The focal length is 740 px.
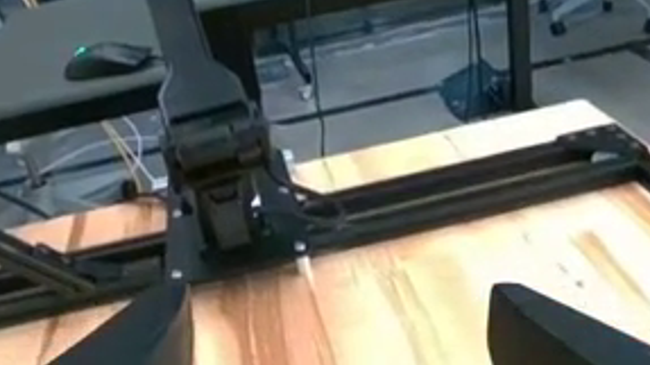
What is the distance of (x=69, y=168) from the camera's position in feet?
9.238

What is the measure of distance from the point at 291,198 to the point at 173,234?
113mm

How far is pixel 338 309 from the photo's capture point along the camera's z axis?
57.8 cm

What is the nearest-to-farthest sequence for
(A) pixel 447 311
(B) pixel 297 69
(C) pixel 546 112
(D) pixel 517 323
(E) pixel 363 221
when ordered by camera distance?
(D) pixel 517 323
(A) pixel 447 311
(E) pixel 363 221
(C) pixel 546 112
(B) pixel 297 69

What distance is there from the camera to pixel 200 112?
0.578 m

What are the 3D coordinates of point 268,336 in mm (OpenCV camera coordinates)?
(-44, 118, 563)

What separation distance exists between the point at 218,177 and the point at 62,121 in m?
0.461

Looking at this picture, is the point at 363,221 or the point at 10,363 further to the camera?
the point at 363,221

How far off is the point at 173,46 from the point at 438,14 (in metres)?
3.351

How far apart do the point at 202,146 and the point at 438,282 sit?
21.6 centimetres

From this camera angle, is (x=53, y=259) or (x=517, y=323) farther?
(x=53, y=259)

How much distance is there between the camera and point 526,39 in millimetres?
2769

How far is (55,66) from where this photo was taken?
3.489ft

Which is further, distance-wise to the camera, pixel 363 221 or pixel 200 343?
pixel 363 221

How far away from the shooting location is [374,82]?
10.738 feet

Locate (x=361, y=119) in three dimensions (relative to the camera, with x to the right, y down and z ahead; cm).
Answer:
(14.0, -25.5, 297.1)

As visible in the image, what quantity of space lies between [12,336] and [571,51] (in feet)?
9.960

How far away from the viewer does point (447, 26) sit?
3747 millimetres

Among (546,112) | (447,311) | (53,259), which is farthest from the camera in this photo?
(546,112)

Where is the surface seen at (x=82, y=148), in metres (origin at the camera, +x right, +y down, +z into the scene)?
(-0.994, -0.139, 2.951)

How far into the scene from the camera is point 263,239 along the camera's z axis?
2.105 feet

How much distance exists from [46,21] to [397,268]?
3.155 ft

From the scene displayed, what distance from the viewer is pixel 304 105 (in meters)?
3.170
